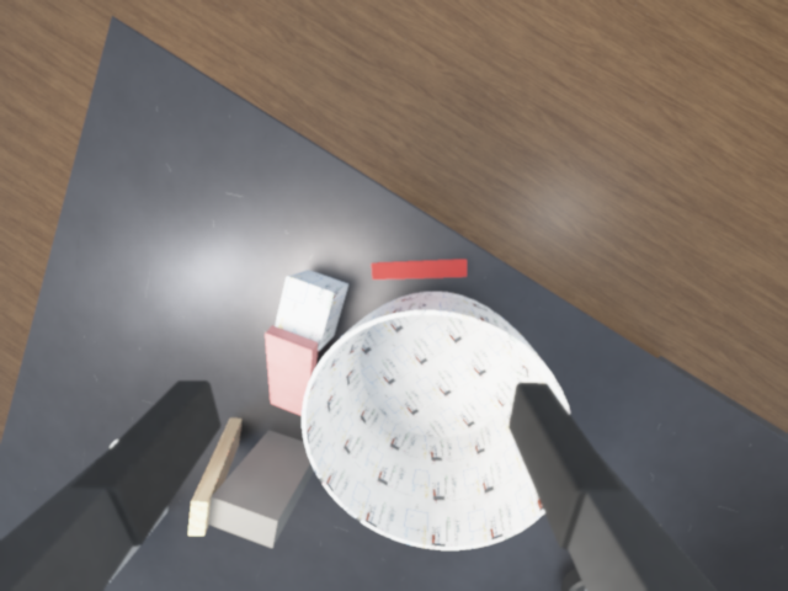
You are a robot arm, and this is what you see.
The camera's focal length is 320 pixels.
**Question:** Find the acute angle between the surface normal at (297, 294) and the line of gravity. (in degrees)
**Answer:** 0

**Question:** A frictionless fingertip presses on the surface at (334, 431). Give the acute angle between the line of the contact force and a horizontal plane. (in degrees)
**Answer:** 3

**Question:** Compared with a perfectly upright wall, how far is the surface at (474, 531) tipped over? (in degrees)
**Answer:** 0

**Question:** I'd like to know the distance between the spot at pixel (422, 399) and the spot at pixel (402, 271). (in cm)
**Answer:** 17

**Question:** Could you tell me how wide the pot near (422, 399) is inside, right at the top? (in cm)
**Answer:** 23

